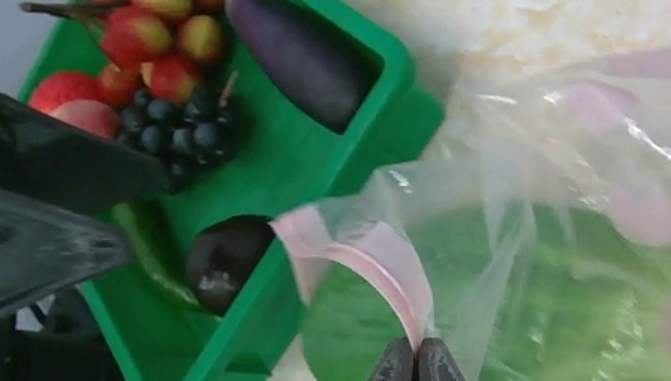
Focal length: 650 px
(1) how far the peach at 71,93 from the surface at 670,269
I need it in meters. No need to be exact. Just the number.
Solution: 0.47
(2) Please tell me whether the peach at 71,93 or the surface at 81,252 is farther from the camera.
Solution: peach at 71,93
(3) I'm trying to figure out how much farther back the surface at 533,35 is than the surface at 66,284. Any idea? I need it in meters. No need to be exact. Just the number.
Solution: 0.11
(4) Distance between the surface at 533,35 and the surface at 39,135 please
I need it in meters. No need to be exact. Just the number.
Solution: 0.24
(5) what's the gap in depth from the surface at 670,269 to the surface at 39,135
I need it in meters. No need to be exact. Just the number.
Solution: 0.06
(6) Estimate the true distance between the surface at 256,150 and the surface at 322,122. I need it in meters. No need to be exact. Just the number.
Solution: 0.10
(7) Give the depth of the surface at 322,122 relative to the camera. I need it in meters. No need to be exact. Just the number.
Solution: 0.38
